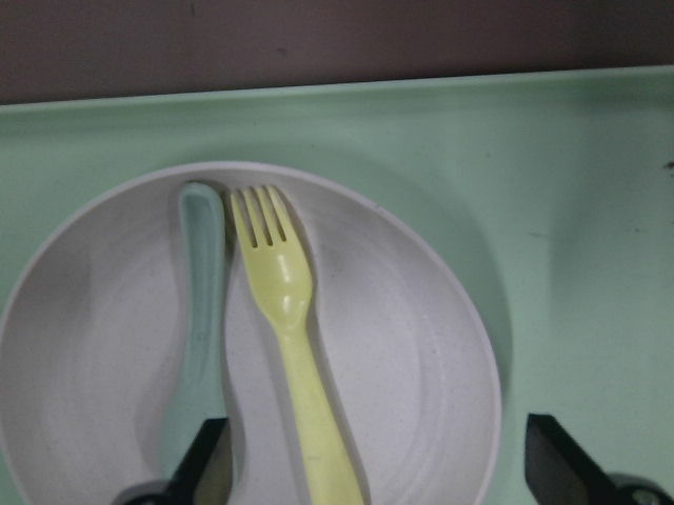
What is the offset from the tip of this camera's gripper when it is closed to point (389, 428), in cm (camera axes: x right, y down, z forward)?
(1.0, 1.8, 5.2)

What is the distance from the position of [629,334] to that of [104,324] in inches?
8.65

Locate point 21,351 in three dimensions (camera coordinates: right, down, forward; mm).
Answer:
(-124, 38, 190)

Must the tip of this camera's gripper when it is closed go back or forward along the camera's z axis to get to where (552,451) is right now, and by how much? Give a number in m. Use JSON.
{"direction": "back", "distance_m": 0.034}

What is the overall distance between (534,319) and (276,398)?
114mm

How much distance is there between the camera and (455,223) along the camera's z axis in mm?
198

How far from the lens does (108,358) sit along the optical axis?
206 millimetres

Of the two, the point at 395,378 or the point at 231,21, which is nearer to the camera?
the point at 231,21

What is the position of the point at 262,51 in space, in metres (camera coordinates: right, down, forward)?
(-0.029, -0.078, 0.188)

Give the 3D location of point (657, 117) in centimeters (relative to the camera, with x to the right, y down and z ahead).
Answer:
(12.4, -5.3, 18.9)

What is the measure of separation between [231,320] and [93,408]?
7.2 centimetres

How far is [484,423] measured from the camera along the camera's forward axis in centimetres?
19.5

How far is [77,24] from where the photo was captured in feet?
0.61

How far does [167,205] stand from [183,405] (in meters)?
0.09

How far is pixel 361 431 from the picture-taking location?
21.3 centimetres

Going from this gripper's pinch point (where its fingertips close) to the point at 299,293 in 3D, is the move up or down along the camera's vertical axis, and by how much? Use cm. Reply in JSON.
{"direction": "up", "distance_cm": 4.2}

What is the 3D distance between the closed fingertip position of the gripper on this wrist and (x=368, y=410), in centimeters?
5.1

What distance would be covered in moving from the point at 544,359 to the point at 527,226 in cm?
5.8

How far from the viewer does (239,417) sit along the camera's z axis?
21.2cm

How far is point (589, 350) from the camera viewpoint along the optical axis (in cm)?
20.7

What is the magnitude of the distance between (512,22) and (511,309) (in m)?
0.11

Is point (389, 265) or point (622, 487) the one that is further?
point (389, 265)

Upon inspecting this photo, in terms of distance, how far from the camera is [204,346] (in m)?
0.20

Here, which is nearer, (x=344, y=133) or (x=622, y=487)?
(x=622, y=487)

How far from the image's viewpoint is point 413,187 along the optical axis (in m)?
0.20
